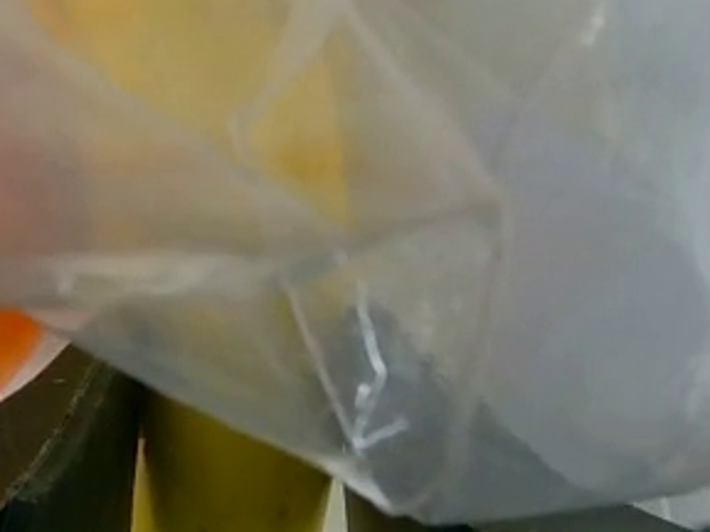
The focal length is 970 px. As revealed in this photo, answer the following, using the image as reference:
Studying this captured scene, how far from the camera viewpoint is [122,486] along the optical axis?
0.370 feet

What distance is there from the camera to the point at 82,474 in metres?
0.090

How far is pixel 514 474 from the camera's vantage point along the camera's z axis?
0.088m

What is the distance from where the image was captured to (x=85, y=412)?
9.8cm

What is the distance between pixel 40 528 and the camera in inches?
2.86
